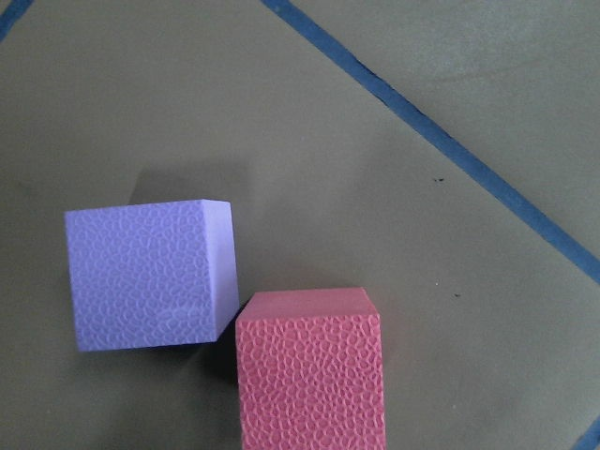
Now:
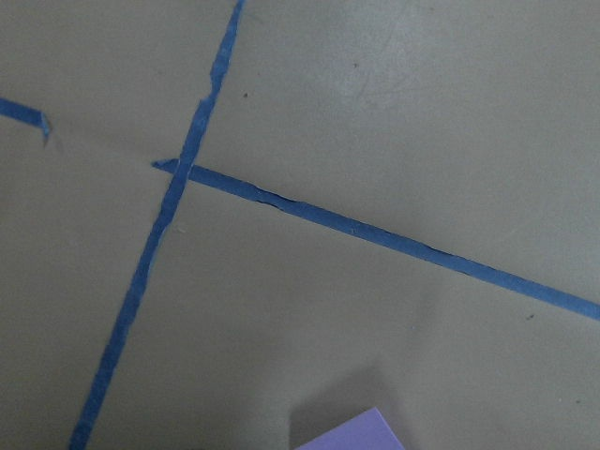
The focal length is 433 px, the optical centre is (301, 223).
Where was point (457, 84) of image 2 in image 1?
out of view
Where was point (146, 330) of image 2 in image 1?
[31, 33]
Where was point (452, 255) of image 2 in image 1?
[376, 77]
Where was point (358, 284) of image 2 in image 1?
[261, 69]
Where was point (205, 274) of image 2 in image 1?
out of view
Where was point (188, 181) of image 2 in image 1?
out of view
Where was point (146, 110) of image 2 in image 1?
out of view
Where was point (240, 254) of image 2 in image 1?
out of view
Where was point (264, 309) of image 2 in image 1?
[153, 57]
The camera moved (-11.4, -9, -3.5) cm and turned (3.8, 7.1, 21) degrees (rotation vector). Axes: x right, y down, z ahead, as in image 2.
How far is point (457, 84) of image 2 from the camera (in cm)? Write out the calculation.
Same point in image 1: out of view, so can't triangulate
Depth ~ 28.7 cm
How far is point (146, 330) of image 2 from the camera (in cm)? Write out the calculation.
Same point in image 1: (31, 33)
Lens distortion: small
Corrected for the turn = (31, 33) rotated by (-3.8, -7.1, -21) degrees = (-94, 176)
Shift in x = -94 - 146 = -240 px
Pixels from centre = -94 - 301 = -395 px
Depth = (focal length * move right - pixels from centre * move ahead) / shift = (433 * (-11.4) - (-395) * (-3.5)) / (-240) = (-4936.2 - 1382.5) / (-240) = -6318.7 / (-240) = 26.3 cm
